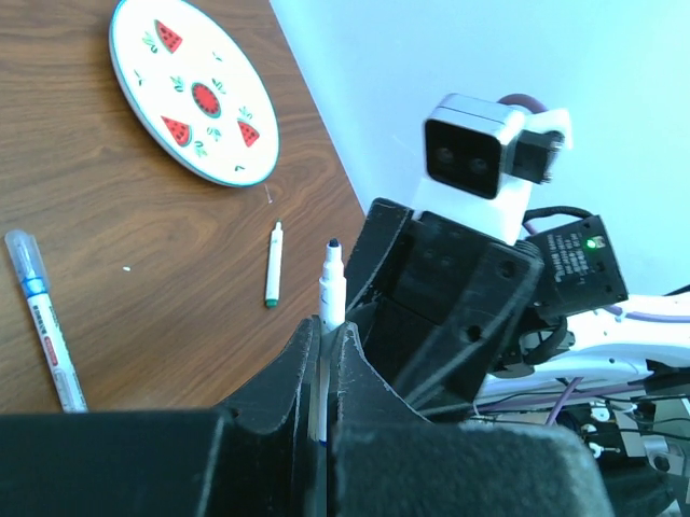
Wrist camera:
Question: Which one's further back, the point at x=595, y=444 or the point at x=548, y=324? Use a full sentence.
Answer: Of the point at x=595, y=444 and the point at x=548, y=324, the more distant from the viewpoint is the point at x=595, y=444.

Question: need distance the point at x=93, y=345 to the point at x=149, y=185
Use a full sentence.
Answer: The direct distance between the point at x=93, y=345 and the point at x=149, y=185 works out to 144 mm.

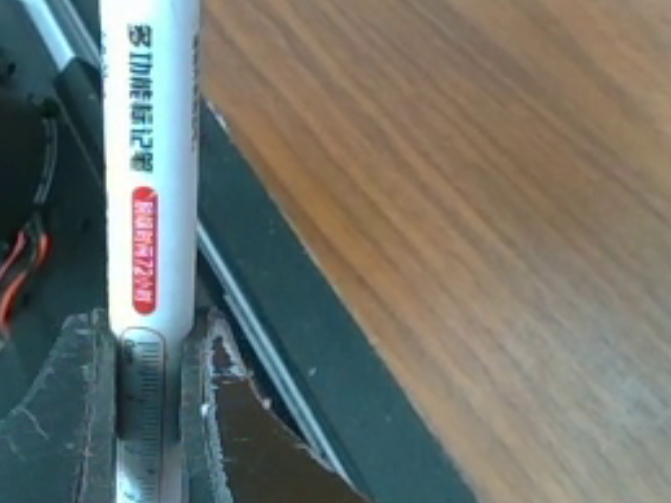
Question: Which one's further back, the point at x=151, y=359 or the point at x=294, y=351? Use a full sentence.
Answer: Of the point at x=151, y=359 and the point at x=294, y=351, the more distant from the viewpoint is the point at x=294, y=351.

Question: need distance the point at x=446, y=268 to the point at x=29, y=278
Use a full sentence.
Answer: The direct distance between the point at x=446, y=268 and the point at x=29, y=278 works out to 172 mm.

